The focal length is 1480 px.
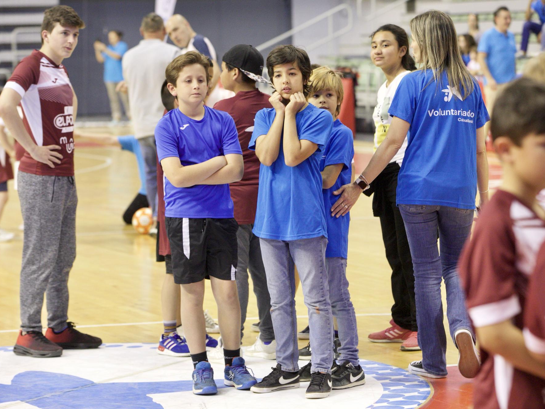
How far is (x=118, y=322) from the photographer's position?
943 cm

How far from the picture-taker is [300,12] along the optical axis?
4506cm

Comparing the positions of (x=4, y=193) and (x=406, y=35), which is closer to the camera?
(x=406, y=35)

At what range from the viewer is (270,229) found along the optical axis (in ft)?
21.6

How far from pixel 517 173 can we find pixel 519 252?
18 cm

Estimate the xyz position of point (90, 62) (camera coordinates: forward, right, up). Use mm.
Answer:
(42815, -5292, 4118)

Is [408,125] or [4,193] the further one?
[4,193]

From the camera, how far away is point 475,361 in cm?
670

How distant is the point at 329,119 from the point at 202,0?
126 feet

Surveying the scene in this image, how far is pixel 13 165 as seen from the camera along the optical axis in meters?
26.0

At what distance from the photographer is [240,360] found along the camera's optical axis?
709 centimetres

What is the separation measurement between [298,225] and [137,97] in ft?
26.8

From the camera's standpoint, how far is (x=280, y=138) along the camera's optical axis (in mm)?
6473

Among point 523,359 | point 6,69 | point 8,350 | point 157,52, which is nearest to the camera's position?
point 523,359

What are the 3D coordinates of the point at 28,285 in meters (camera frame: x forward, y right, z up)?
(8.08, -1.34, -0.44)

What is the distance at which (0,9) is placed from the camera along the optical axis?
140 feet

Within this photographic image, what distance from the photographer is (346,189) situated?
699 centimetres

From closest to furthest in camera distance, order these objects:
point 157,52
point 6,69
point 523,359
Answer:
point 523,359
point 157,52
point 6,69

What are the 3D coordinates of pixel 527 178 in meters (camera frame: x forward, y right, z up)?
(3.10, 0.54, 0.05)

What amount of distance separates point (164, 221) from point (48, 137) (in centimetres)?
78

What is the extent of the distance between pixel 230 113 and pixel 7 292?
369 centimetres

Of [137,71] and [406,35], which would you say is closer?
[406,35]

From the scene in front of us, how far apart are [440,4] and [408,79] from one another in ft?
94.6
